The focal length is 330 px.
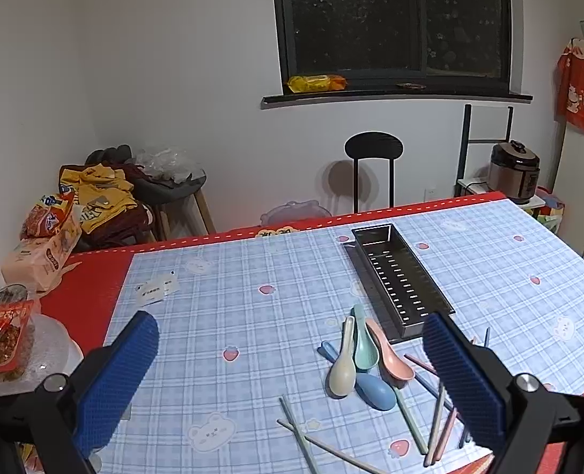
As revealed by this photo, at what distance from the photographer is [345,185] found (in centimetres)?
162.4

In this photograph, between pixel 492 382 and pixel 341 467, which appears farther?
pixel 341 467

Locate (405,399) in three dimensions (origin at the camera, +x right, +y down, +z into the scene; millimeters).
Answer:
(159, 231, 409)

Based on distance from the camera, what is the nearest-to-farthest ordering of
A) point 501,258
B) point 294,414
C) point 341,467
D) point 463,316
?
point 341,467 → point 294,414 → point 463,316 → point 501,258

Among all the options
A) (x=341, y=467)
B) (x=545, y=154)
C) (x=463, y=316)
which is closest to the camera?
(x=341, y=467)

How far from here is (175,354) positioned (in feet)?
1.65

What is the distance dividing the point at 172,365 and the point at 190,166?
2.918ft

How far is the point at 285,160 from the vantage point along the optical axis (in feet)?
4.92

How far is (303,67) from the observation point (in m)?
1.38

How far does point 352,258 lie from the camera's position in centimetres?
69.1

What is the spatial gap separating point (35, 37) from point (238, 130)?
3.131 feet

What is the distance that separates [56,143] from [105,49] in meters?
0.50

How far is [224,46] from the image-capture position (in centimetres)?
119.2

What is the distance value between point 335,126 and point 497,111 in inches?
39.28

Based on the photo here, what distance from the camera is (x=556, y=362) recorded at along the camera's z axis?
1.279 feet

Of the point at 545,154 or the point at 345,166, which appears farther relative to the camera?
the point at 545,154

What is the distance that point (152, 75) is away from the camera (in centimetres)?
118.9

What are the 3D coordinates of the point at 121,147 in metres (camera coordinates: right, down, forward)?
(-0.697, -0.360, 1.188)

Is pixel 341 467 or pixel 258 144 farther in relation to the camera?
pixel 258 144

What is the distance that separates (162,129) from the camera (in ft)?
4.32

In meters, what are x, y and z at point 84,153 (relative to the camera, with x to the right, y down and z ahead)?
(-0.846, -0.330, 1.125)

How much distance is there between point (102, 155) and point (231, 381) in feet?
3.52

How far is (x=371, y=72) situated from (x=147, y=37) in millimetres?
1057
